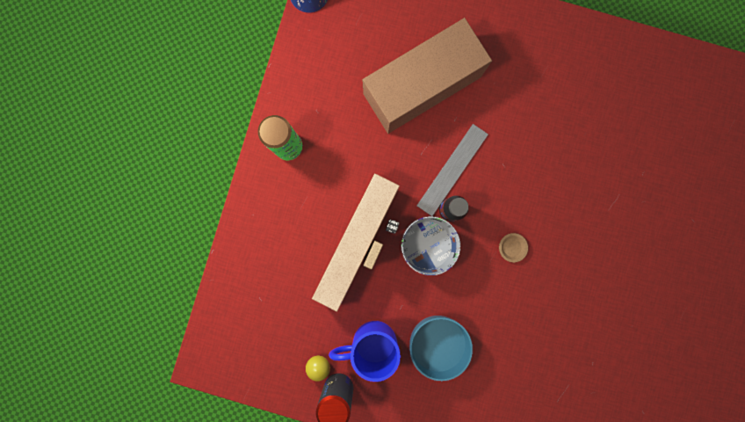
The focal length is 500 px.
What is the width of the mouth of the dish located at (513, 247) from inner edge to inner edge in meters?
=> approximately 0.04 m
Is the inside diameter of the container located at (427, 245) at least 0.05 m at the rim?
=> yes
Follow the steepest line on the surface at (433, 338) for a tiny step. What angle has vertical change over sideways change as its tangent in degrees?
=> approximately 0°
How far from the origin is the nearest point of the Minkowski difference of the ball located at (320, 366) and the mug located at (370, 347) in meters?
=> approximately 0.02 m
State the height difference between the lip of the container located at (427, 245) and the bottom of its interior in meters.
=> approximately 0.06 m
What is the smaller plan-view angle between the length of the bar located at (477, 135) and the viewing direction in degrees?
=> approximately 36°
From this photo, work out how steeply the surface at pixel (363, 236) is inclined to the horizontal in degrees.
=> approximately 0°
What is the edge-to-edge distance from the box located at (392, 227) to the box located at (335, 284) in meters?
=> approximately 0.01 m
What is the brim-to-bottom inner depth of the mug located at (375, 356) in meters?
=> approximately 0.10 m
